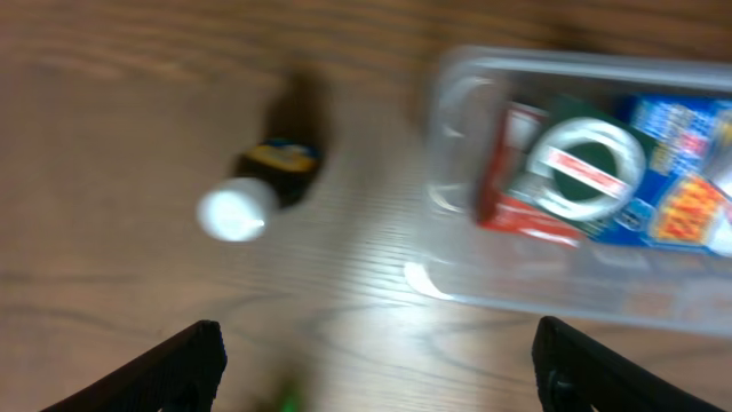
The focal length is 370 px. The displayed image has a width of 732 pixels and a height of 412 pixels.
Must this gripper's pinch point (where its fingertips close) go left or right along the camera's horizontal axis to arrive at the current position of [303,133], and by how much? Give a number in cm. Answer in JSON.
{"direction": "left", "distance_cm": 4.9}

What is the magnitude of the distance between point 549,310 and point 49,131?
444mm

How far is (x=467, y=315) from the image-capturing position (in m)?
0.329

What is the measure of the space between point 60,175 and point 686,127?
0.469m

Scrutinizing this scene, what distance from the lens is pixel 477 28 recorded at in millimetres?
245

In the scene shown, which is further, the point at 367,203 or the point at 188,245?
the point at 188,245

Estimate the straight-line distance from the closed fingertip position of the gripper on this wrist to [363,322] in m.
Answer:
0.257

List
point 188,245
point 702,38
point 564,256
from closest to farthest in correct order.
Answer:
point 702,38
point 564,256
point 188,245

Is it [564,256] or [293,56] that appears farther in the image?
[564,256]

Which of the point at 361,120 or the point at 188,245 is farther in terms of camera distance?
the point at 188,245

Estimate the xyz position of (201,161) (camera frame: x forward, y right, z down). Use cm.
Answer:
(29.8, -13.5, -3.6)

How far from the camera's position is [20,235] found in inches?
13.44

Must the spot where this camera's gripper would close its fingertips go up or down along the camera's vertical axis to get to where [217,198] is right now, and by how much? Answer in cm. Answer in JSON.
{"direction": "up", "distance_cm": 3.8}

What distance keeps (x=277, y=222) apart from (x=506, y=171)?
18.4 cm

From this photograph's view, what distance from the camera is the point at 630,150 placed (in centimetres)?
20.1

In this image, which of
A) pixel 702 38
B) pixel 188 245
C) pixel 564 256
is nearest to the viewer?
pixel 702 38

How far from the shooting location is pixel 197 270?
0.338 m

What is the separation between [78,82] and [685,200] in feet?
1.460

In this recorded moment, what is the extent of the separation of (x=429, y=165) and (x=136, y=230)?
0.859 feet

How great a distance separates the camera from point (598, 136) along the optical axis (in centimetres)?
19.9

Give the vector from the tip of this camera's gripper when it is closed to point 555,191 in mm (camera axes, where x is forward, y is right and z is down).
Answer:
(115, 107, -42)

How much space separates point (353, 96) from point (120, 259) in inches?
10.39

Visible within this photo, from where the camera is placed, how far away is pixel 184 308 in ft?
1.165

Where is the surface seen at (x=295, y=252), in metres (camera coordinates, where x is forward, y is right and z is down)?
(0.321, -0.064, 0.040)

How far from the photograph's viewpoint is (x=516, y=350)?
0.338 meters

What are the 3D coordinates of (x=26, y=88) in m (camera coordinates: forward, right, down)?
(0.290, -0.269, -0.092)

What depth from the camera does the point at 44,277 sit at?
14.07 inches
